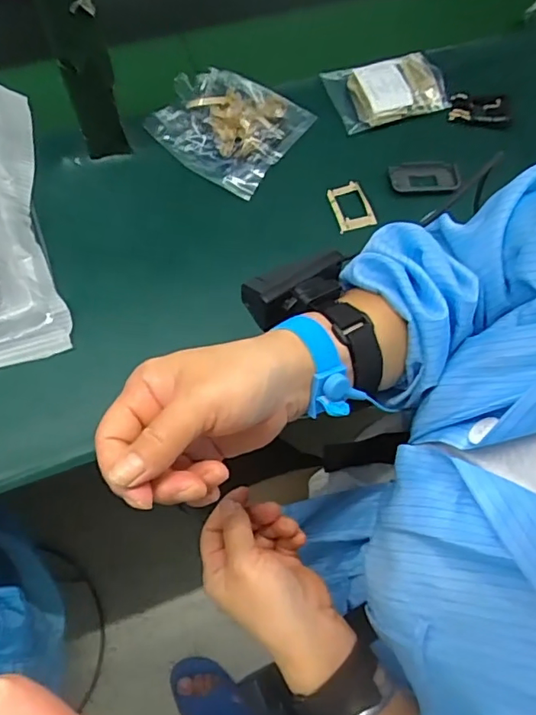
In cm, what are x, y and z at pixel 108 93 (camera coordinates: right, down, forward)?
(-15.0, -24.8, 50.9)

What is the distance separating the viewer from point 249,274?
56.7 cm

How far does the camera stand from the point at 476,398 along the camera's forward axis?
0.315 metres

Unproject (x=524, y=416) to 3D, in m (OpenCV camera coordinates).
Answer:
(0.130, 0.030, 0.274)

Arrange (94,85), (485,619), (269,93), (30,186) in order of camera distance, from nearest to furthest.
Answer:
1. (485,619)
2. (94,85)
3. (30,186)
4. (269,93)

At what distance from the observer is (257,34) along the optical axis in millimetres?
719

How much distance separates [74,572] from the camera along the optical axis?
1068mm

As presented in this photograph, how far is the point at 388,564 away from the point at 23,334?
365 mm

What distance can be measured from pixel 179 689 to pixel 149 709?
80mm

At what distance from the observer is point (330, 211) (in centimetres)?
58.1

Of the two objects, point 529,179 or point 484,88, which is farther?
point 484,88

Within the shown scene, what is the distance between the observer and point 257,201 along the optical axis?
569mm

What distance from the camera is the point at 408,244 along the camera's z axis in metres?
0.363

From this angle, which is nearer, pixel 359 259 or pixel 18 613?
pixel 359 259

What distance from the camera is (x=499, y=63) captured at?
0.678 metres

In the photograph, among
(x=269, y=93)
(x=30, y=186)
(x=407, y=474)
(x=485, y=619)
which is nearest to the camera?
(x=485, y=619)

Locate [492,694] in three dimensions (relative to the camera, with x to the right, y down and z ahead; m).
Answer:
(0.101, 0.151, 0.243)

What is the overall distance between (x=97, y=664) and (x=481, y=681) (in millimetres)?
995

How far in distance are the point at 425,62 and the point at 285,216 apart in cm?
27.0

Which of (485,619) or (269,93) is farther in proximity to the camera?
(269,93)

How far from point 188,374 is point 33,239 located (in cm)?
31.9

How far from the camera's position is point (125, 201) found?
57.3 centimetres

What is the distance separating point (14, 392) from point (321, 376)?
1.022ft
